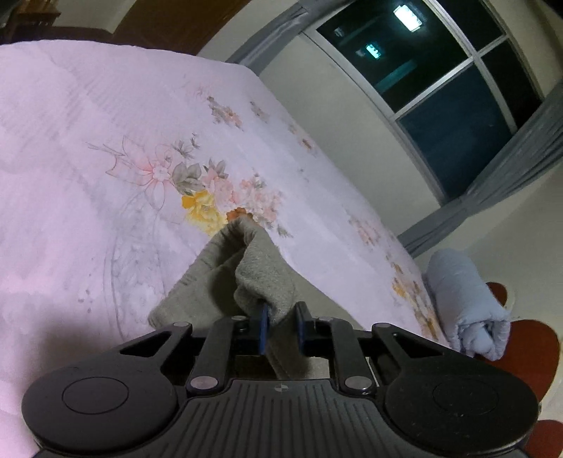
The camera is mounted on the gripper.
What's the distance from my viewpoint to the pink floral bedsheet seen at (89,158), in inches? 6.9 in
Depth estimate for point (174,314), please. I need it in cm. 15.8 cm
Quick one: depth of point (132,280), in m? 0.161 m
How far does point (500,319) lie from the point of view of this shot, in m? 0.852 m
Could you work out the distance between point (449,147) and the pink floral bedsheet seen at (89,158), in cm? 204.4 cm
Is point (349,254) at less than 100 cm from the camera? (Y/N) Y
